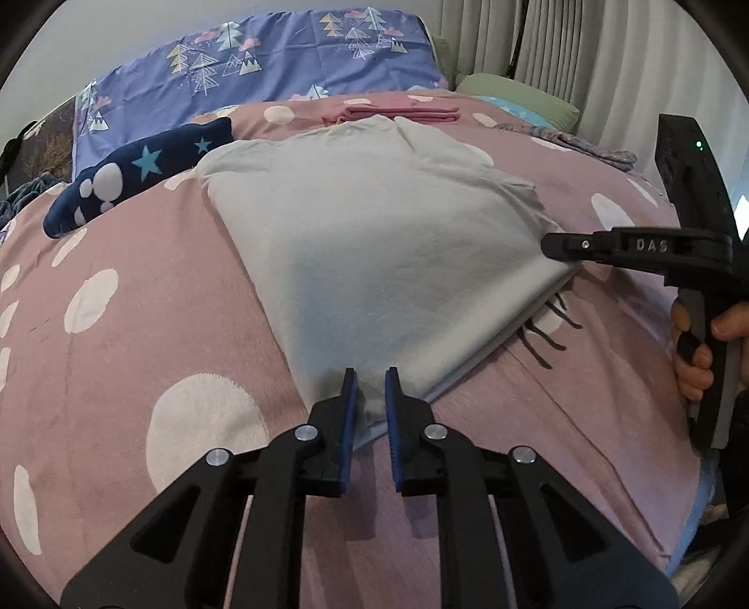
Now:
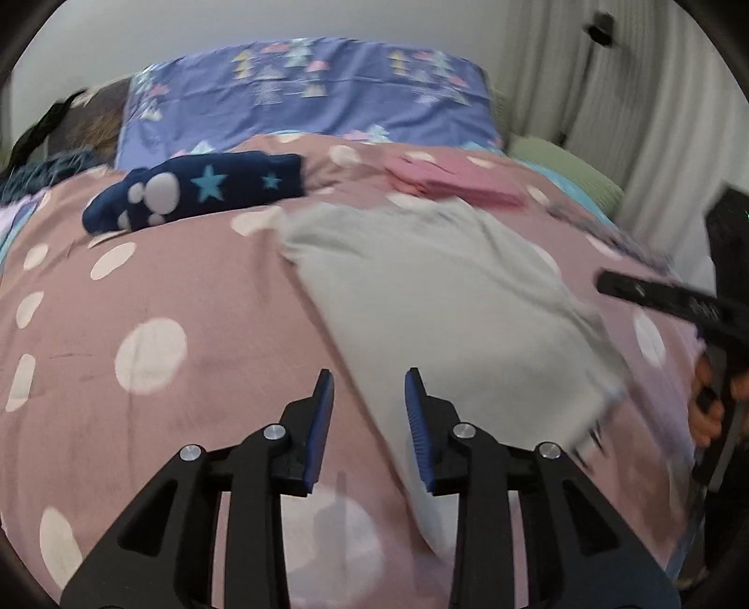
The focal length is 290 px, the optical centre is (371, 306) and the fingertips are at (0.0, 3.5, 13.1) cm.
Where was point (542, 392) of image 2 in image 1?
[473, 258]
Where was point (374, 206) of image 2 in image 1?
[292, 138]
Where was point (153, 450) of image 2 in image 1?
[83, 374]
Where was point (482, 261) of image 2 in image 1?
[393, 153]
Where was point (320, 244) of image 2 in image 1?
[231, 170]
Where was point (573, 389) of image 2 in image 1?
[512, 255]
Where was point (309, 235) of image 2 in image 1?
[221, 165]
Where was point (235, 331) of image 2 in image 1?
[155, 259]
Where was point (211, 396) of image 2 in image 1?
[130, 314]
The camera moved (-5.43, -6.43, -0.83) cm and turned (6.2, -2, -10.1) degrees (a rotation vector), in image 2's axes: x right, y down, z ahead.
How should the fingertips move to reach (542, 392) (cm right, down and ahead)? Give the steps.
Match in image 1: (473, 258)
Lens distortion: too large to triangulate
Depth by eye ≈ 16.6 cm
Right of the camera ≈ 11.6 cm
Down from the camera ≈ 5.9 cm
Offset = (right, down, depth) - fingertips = (11.6, 5.9, 16.6) - (0.0, 3.5, 13.1) = (11.6, 2.4, 3.5) cm
Between the fingers? no
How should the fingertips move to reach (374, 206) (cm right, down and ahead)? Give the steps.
Match in image 1: (292, 138)
Lens distortion: too large to triangulate
Depth by eye ≈ 34.4 cm
Right of the camera ≈ 0.4 cm
Down from the camera ≈ -12.3 cm
Offset = (right, down, depth) - fingertips = (0.4, -12.3, 34.4) - (0.0, 3.5, 13.1) = (0.4, -15.8, 21.3) cm
Between the fingers? no
